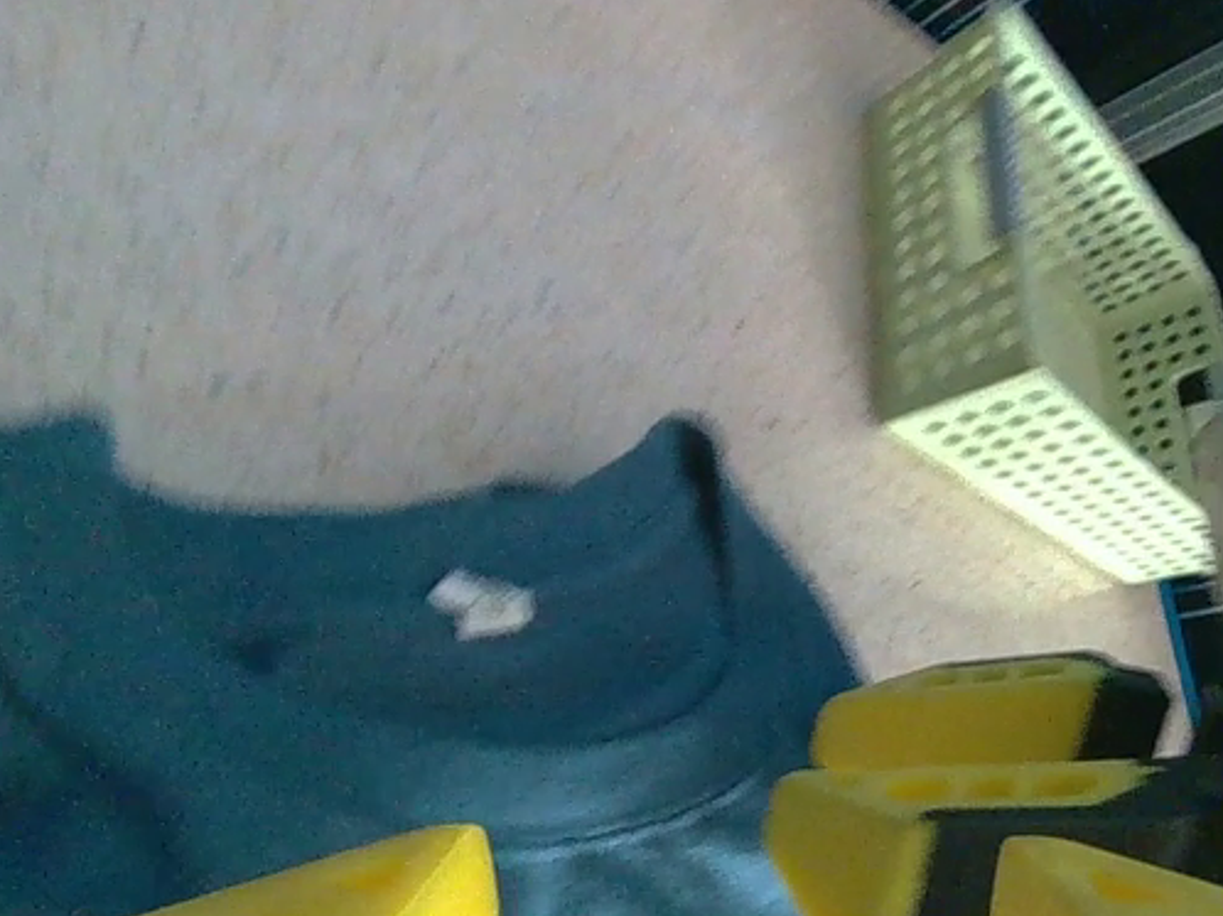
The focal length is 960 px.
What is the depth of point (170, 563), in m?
0.171
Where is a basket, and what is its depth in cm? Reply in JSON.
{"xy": [1037, 389], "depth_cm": 37.5}
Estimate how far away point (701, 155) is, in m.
0.378
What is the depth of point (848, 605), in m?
0.374
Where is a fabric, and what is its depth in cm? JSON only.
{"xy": [202, 701], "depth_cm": 15.8}
